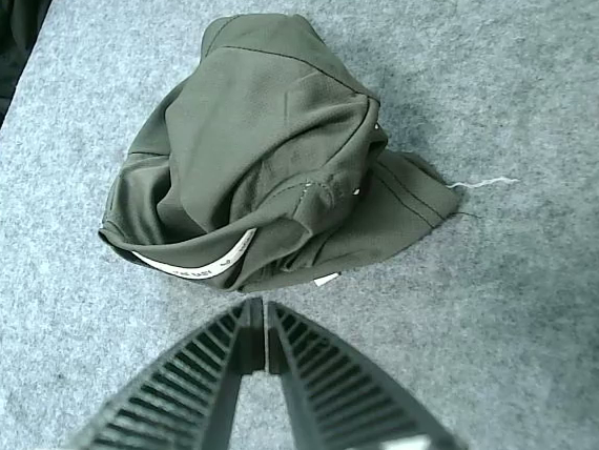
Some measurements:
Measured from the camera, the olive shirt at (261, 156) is 19.8 cm away.
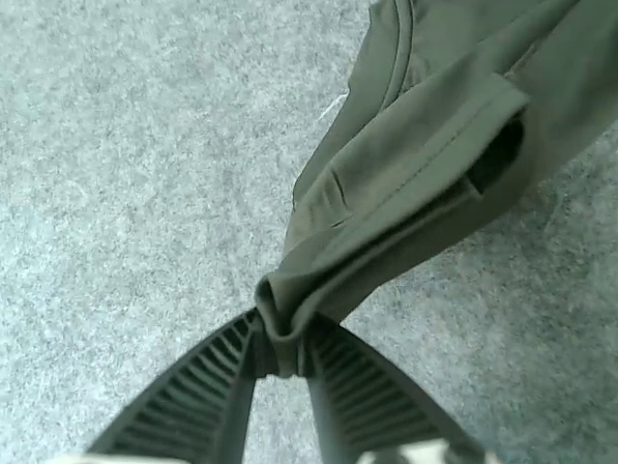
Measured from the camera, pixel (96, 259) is 31.3 cm away.
